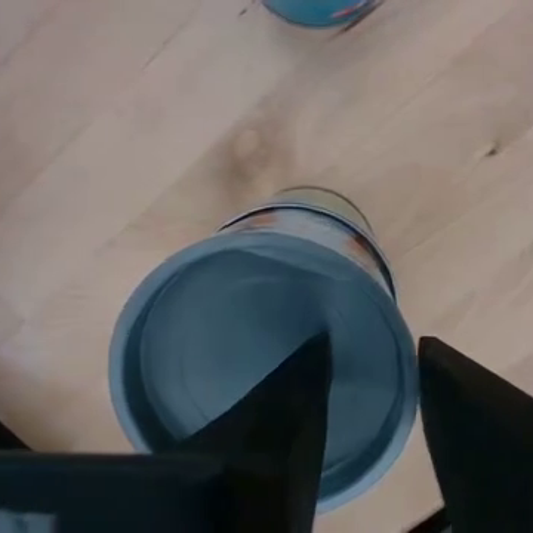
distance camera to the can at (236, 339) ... 10.9 centimetres
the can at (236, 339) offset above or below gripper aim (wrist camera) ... 0.4 centimetres up
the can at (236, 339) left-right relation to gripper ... left
